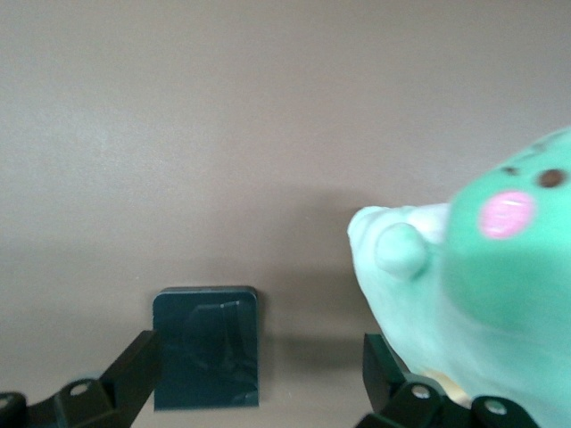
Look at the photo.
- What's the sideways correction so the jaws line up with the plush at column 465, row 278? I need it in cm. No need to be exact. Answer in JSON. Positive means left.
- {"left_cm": -8}
